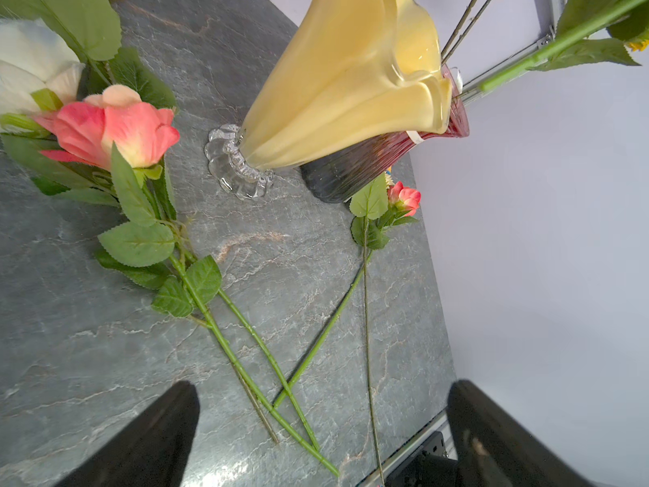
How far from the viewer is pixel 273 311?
320mm

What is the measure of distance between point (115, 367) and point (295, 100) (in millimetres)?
235

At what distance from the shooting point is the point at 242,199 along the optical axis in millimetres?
322

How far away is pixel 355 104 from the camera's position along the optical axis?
19.1 cm

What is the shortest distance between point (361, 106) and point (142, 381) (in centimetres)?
25.7

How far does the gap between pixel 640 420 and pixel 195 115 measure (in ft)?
2.794

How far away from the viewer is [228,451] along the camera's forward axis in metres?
0.246

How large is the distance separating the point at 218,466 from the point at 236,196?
247mm

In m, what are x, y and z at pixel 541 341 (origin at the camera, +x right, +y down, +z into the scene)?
(0.460, 0.195, 0.595)

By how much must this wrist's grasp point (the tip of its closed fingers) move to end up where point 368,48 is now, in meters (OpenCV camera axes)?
(0.028, -0.157, 0.065)

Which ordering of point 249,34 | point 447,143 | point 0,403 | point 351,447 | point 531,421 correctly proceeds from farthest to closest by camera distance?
point 447,143 > point 531,421 > point 249,34 > point 351,447 > point 0,403

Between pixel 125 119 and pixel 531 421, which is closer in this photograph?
pixel 125 119

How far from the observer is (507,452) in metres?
0.066

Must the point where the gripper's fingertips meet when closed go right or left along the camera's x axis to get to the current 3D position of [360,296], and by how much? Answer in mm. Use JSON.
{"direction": "right", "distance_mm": 62}

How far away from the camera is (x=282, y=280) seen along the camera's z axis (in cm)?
34.0

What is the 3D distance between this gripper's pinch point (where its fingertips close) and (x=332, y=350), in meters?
0.295

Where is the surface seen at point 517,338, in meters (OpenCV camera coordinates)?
(0.428, 0.197, 0.620)

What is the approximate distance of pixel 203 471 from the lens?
0.228 meters

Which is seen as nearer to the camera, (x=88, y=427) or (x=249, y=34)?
(x=88, y=427)

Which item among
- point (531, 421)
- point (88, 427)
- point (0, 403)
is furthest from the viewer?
point (531, 421)

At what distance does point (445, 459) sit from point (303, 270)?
353mm

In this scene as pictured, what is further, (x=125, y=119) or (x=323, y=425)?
(x=323, y=425)

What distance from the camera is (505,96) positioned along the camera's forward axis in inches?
27.57

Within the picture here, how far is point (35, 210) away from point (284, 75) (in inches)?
8.01

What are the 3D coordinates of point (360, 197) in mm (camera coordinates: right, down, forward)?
(62, -73, 469)

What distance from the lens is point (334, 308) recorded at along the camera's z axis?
0.400m

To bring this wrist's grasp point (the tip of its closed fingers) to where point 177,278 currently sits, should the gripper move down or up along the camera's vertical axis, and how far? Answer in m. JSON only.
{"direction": "up", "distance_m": 0.020}
